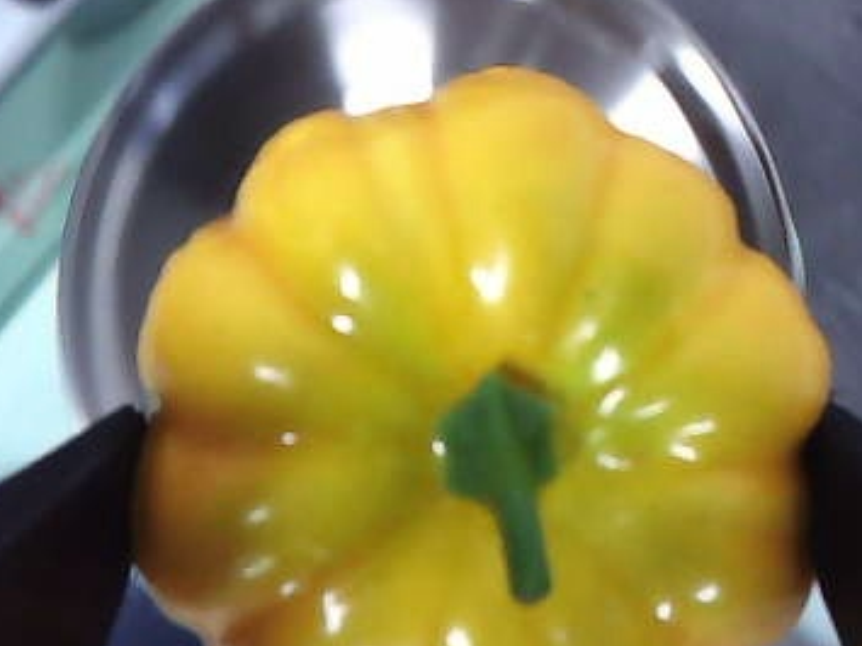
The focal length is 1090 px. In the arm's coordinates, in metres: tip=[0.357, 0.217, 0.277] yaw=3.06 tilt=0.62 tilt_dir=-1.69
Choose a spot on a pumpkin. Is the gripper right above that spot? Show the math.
Pumpkin: at (484, 409)
Going straight down, the gripper lands at: (477, 438)
Error right in the image ≈ -0.001 m
Error up in the image ≈ 0.002 m
Image right, in the arm's axes = (cos(yaw), sin(yaw)) = (cos(3.06), sin(3.06)) = (-0.997, 0.082)
Image up, in the arm's axes = (-sin(yaw), cos(yaw)) = (-0.082, -0.997)
Move = error right × image right + error up × image up = -0.001 × (-0.997, 0.082) + 0.002 × (-0.082, -0.997) = (0.001, -0.002) m
New position = tip + move = (0.357, 0.217) + (0.001, -0.002) = (0.358, 0.215) m
Length of the move = √(0.001² + (-0.002)²) = 0.002 m
Lined up (within 0.02 m)? 0.002 < 0.02, so yes
